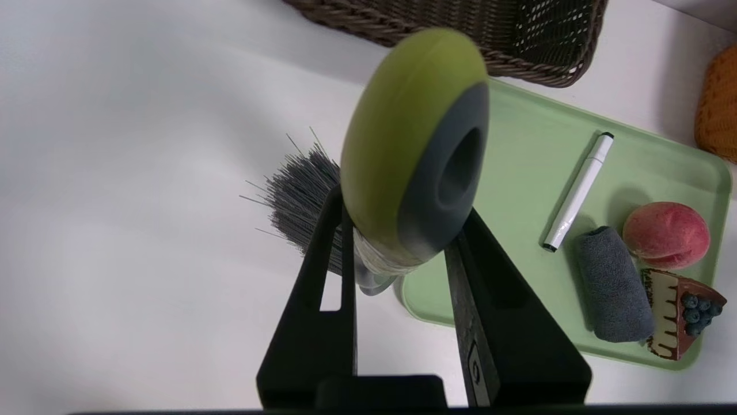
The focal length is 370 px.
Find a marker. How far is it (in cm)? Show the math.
Pixel: (595, 160)
Endpoints: (548, 250), (608, 133)
Span in the image = sqrt((608 - 548)^2 + (250 - 133)^2) = 131 px
Real span ≈ 15.4 cm
Distance from the camera = focal length * real span / span in the image = 370 * 15.4 / 131 = 43.5 cm
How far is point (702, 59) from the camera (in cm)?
46.9
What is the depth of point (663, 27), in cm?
46.4
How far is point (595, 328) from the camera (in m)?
0.413
